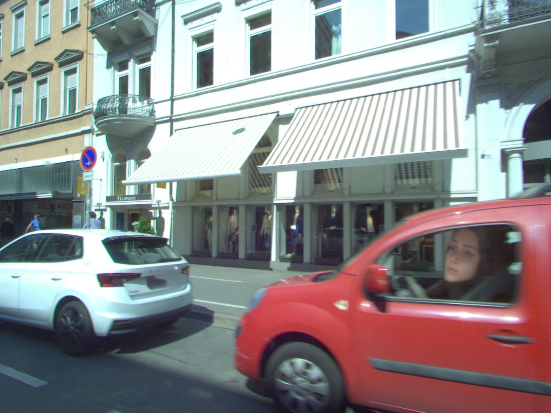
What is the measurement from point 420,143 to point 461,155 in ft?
2.70

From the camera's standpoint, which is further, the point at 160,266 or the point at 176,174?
the point at 176,174

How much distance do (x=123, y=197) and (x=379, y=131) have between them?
10.8 m

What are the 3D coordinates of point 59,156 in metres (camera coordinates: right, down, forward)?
(-10.63, -2.35, 16.11)

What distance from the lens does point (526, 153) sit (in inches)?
341

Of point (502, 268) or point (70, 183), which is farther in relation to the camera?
point (70, 183)

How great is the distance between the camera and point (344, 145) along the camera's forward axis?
8081 millimetres

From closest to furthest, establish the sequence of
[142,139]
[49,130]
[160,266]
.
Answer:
[160,266] < [142,139] < [49,130]

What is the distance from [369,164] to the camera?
739 cm

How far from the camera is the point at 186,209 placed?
1280cm

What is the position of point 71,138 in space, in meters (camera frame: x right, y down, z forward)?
(-10.15, -3.26, 16.26)

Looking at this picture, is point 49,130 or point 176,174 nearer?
point 176,174

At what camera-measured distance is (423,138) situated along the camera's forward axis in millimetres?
7305

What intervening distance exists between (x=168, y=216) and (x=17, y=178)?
11335 millimetres

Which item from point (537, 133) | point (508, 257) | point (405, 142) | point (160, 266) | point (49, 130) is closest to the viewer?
point (508, 257)

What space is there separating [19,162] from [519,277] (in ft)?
72.4

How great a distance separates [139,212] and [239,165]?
7406 mm

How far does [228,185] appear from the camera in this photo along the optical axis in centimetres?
1200

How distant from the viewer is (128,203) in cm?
1402

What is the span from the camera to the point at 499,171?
27.5 ft

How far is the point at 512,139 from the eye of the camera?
8.40 meters

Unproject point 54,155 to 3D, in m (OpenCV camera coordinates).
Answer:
(-11.38, -2.53, 16.81)

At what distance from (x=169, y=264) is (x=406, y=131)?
598 centimetres
